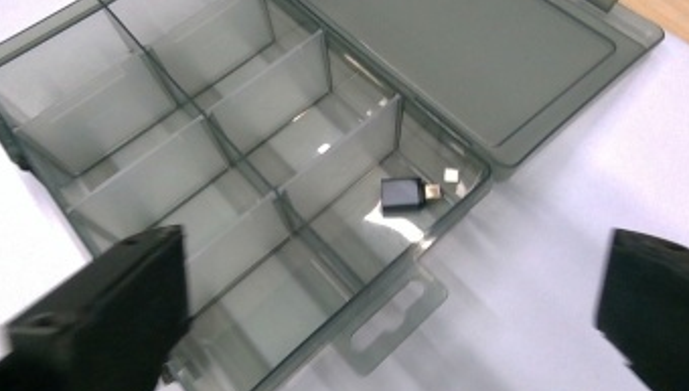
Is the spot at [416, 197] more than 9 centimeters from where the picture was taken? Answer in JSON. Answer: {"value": true}
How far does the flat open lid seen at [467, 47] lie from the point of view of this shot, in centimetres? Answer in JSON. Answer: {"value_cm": 23.3}
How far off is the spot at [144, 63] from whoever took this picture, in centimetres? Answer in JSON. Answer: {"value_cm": 20.0}
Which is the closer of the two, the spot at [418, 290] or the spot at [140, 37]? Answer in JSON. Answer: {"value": "spot at [418, 290]"}
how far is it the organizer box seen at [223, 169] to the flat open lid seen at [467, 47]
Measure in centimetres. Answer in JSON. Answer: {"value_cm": 14.0}
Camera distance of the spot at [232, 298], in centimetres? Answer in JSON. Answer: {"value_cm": 18.8}
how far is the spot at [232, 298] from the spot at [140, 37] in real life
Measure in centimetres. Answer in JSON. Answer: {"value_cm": 15.0}
